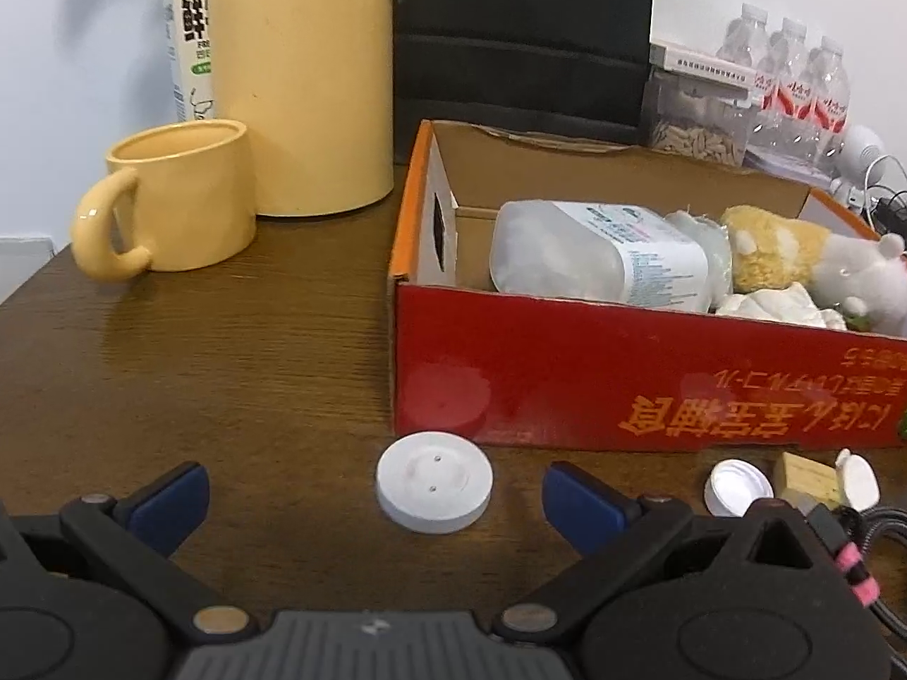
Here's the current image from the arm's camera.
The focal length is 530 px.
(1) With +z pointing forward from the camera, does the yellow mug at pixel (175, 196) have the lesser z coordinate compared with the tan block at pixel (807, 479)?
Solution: no
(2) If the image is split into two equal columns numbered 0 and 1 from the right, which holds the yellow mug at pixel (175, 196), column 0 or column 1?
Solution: column 1
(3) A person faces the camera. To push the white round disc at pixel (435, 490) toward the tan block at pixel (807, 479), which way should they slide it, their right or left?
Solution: left
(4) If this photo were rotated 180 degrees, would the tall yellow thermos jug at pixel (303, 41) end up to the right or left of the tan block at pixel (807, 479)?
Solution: right
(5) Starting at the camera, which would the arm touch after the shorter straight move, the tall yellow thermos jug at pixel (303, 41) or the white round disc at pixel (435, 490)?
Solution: the white round disc
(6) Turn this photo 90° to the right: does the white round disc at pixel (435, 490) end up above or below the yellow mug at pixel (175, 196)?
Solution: below
